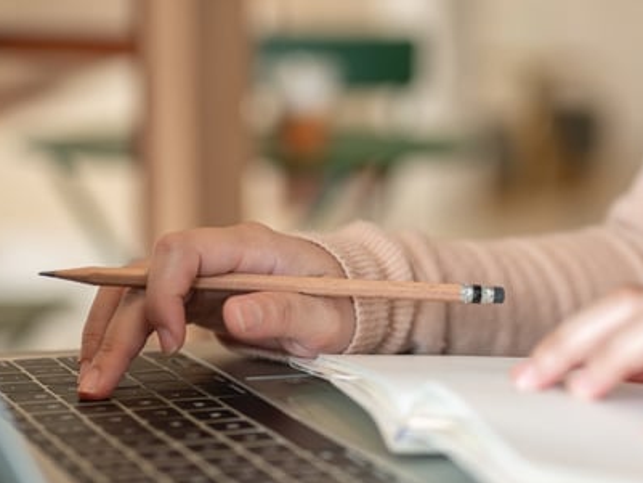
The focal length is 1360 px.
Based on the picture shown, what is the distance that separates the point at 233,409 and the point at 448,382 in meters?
0.11

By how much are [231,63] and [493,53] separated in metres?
3.12

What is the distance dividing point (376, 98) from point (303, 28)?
37 centimetres

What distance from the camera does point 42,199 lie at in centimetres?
255

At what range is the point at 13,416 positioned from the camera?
1.86 ft

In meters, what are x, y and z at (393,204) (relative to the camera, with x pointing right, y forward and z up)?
(0.25, 4.79, 0.13)

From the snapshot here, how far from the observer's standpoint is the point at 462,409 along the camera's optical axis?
1.52ft

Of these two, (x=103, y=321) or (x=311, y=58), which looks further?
(x=311, y=58)

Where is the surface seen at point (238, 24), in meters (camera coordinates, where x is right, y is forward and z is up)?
(-0.12, 2.02, 0.32)

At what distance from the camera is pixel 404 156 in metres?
3.04

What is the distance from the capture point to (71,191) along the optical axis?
2573 millimetres

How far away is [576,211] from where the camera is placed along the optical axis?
16.2 feet

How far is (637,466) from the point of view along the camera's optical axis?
1.36 feet

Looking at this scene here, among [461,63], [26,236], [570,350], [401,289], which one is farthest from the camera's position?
[461,63]

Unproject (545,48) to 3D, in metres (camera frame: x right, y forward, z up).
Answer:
(0.83, 5.02, 0.71)

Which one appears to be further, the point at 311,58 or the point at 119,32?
the point at 311,58

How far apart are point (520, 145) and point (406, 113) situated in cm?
44

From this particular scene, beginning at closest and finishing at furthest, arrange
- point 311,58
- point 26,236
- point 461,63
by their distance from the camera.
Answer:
1. point 26,236
2. point 311,58
3. point 461,63

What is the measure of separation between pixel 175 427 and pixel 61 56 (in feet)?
5.40

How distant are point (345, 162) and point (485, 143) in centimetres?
212

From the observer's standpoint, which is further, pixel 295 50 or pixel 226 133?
pixel 295 50

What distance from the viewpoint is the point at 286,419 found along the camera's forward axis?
1.80 feet

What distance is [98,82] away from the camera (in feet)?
6.96
